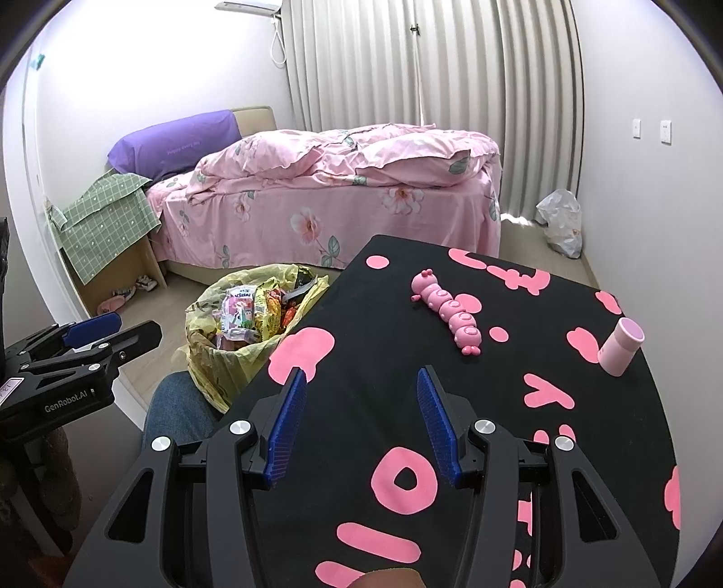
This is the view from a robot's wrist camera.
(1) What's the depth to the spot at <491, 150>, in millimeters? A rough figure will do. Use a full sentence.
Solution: The photo places the spot at <491, 150> at a depth of 941 millimetres.
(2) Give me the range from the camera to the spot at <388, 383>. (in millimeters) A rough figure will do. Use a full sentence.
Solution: In camera coordinates, the spot at <388, 383> has a depth of 271 millimetres.
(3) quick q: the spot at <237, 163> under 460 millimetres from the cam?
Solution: no
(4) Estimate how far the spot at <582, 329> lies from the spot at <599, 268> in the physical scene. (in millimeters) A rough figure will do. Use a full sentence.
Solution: As the crow flies, the spot at <599, 268> to the spot at <582, 329> is 1316 millimetres.
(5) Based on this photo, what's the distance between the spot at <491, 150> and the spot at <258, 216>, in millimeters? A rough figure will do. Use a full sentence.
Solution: Between the spot at <491, 150> and the spot at <258, 216>, the distance is 960 millimetres.
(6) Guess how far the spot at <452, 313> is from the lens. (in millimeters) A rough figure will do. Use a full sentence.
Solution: From where the picture was taken, the spot at <452, 313> is about 329 millimetres away.
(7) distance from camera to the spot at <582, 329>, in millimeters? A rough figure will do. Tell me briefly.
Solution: The camera depth at the spot at <582, 329> is 332 millimetres.
